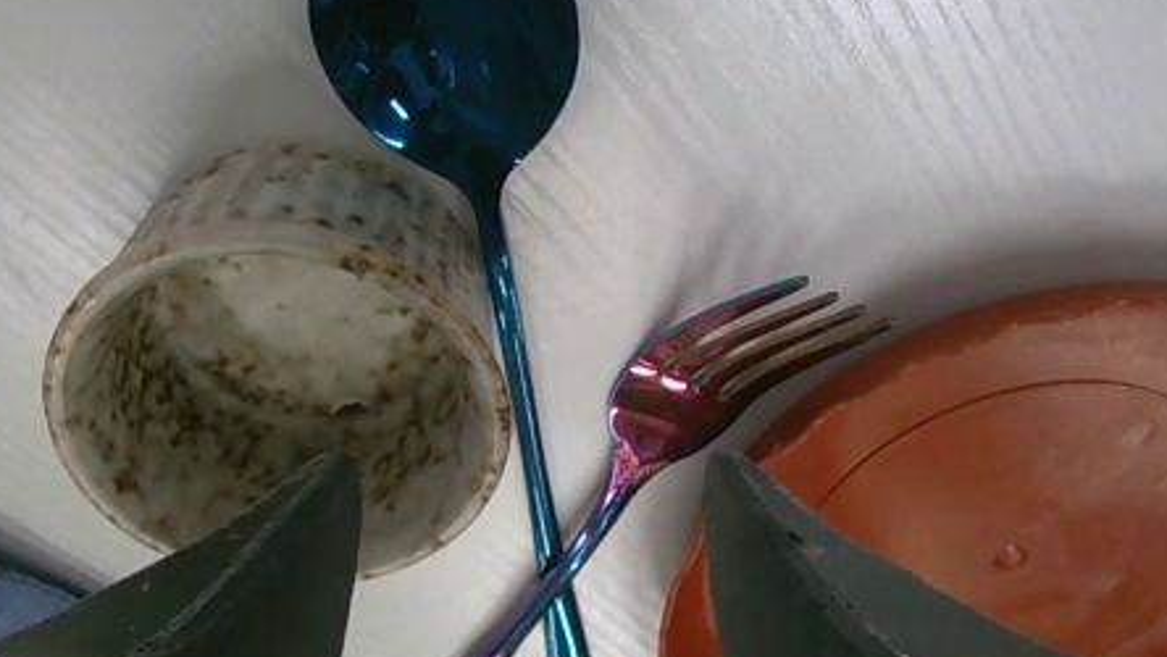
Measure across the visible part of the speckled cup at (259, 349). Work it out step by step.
True span ≈ 6.4 cm
Opposite edges: (62, 322), (502, 383)
Apparent span = sqrt((502 - 62)^2 + (383 - 322)^2) = 444 px
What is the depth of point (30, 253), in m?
0.184
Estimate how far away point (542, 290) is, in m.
0.195
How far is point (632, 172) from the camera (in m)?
0.182
